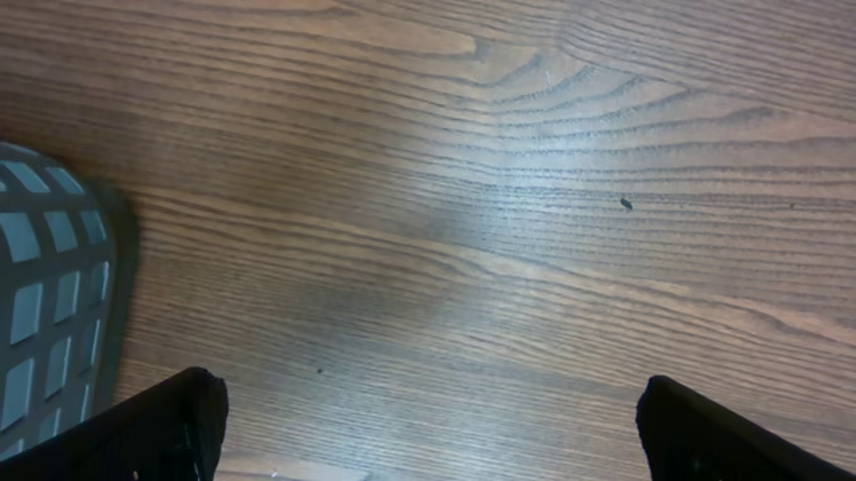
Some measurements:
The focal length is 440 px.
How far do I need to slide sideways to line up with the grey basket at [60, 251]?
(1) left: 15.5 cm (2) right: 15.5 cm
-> 1
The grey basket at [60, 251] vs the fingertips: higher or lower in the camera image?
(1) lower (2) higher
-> 2
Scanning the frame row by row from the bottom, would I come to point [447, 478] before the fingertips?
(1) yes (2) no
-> 1
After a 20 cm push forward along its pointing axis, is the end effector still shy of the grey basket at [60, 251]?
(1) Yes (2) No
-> 2
